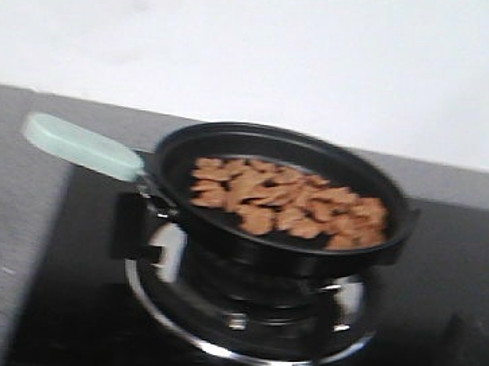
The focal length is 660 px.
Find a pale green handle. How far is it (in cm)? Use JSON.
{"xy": [63, 140], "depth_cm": 34.1}
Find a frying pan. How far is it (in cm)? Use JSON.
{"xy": [162, 178], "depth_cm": 38.7}
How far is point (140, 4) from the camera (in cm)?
62.4
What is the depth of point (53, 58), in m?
0.650
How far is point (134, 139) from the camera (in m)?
0.623
